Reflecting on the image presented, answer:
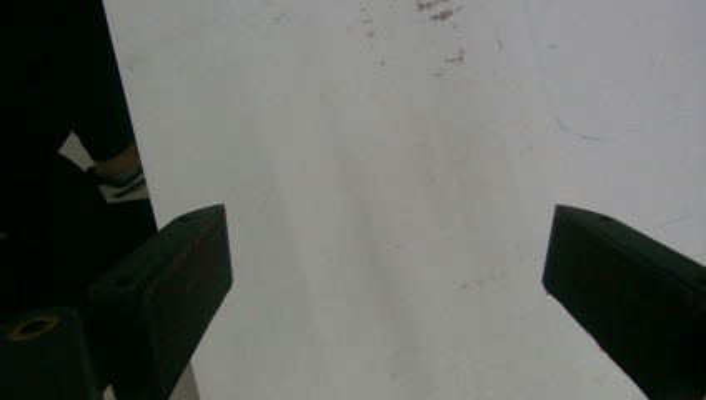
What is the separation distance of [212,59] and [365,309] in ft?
0.700

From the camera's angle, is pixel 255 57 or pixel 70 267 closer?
pixel 255 57

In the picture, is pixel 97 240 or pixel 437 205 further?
pixel 97 240

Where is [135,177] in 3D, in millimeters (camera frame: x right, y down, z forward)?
(-398, -40, 662)

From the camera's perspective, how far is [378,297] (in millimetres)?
261

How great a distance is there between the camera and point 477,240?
0.263 meters

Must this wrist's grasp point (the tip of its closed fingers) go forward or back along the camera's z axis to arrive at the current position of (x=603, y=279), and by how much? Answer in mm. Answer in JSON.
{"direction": "back", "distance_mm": 36}

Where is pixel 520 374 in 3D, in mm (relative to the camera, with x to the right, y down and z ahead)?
(122, 127, 262)

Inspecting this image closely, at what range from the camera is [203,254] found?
0.082 meters

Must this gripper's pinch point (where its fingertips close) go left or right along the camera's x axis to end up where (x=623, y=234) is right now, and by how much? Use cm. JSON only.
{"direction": "right", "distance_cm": 4.8}

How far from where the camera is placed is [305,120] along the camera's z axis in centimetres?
26.3

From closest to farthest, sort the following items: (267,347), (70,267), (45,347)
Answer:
(45,347)
(267,347)
(70,267)

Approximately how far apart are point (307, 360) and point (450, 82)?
227mm

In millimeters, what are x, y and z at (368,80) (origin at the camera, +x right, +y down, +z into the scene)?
(12, -87, 264)

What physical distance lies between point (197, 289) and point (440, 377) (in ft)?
0.766

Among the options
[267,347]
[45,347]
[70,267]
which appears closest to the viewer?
[45,347]

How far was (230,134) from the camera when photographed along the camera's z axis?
26.3cm

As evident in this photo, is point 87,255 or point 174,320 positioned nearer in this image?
point 174,320

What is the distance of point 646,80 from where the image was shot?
0.877 ft

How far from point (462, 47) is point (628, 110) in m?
0.133

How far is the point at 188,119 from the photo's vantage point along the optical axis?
26.3cm

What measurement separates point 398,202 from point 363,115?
6.8cm

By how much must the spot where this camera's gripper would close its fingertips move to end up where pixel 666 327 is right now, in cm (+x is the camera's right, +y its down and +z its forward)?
(4.6, 1.6, -5.0)

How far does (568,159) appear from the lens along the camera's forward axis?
265 millimetres

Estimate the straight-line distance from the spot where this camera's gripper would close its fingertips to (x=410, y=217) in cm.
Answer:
15.4

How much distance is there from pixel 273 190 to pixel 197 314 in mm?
187

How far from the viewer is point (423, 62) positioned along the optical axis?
10.43 inches
